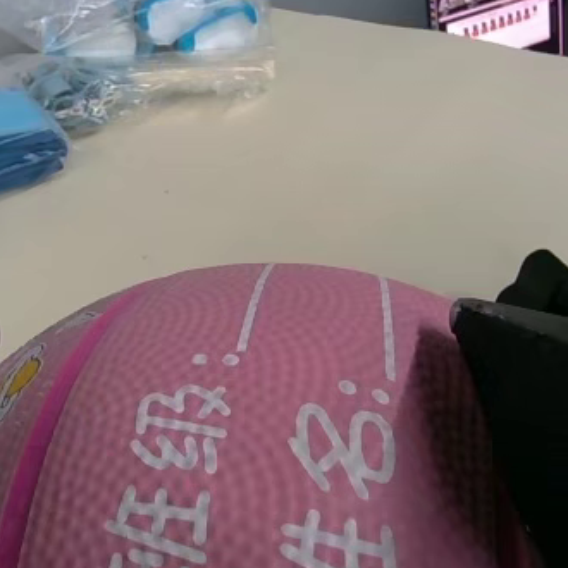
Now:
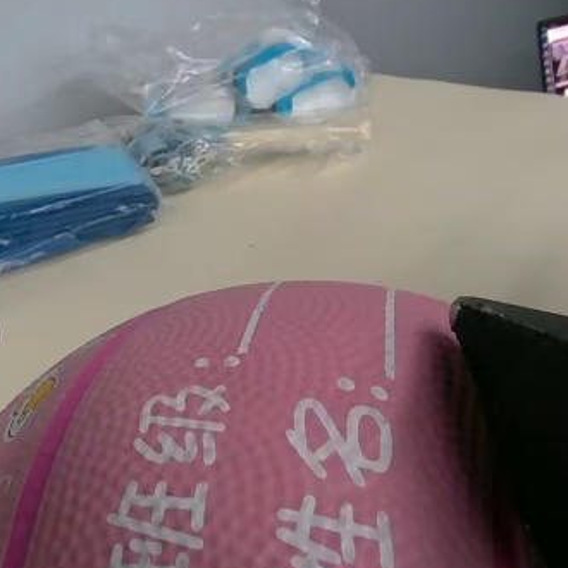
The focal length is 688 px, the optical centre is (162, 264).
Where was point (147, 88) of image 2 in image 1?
[43, 23]
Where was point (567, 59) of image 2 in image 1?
out of view
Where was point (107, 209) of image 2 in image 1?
[14, 157]
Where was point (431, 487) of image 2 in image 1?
moved
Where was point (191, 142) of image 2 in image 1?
[97, 83]
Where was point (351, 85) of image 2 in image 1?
[253, 21]
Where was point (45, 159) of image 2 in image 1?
out of view
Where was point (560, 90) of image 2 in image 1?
[442, 25]
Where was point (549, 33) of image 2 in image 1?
out of view
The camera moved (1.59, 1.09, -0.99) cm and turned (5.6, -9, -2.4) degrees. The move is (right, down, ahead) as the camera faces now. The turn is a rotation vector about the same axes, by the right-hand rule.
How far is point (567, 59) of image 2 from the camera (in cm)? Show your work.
In image 1: out of view, so can't triangulate
Depth by eye ≈ 93.0 cm
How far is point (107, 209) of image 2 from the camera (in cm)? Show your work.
In image 1: (14, 157)
Lens distortion: small
With the camera's turn undone = (14, 157) rotated by (-5.6, 9, 2.4) degrees = (128, 223)
Disparity in x = 128 − 107 = 21 px
Pixels from centre = 128 − 162 = -34 px
Depth = (focal length × move right − pixels from centre × move ahead) ÷ disparity = (688 × 1.59 − (-34) × (-0.99)) ÷ 21 = (1093.92 − 33.66) ÷ 21 = 1060.26 ÷ 21 = 50.5 cm
